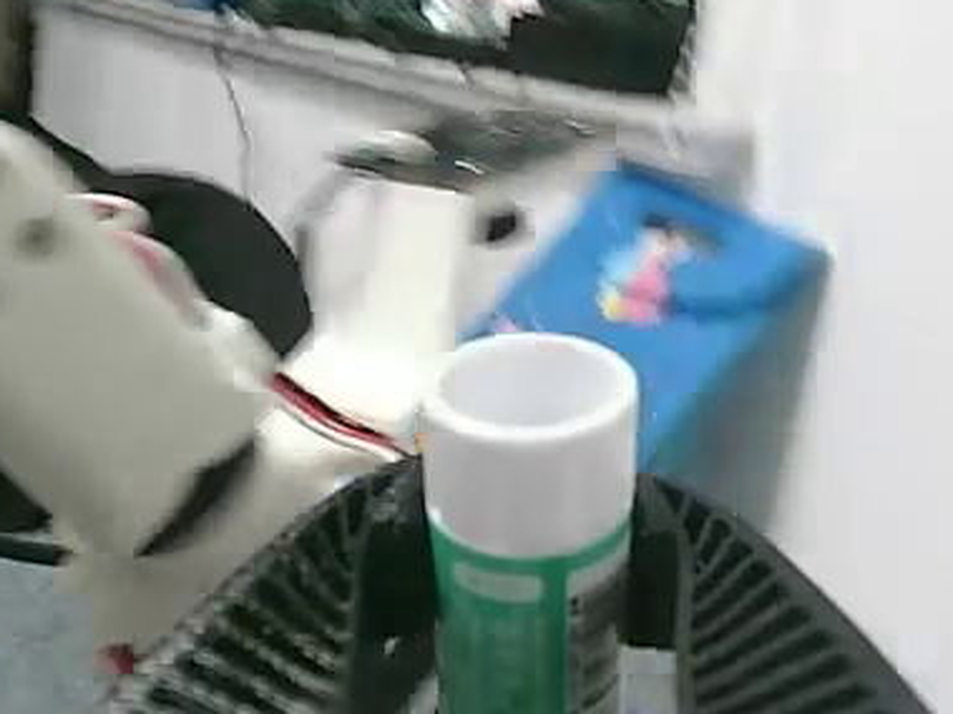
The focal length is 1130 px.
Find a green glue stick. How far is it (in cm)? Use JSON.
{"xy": [524, 652], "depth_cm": 11.5}
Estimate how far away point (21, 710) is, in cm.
47.5
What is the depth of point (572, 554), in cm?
11.2
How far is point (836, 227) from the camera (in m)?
0.67
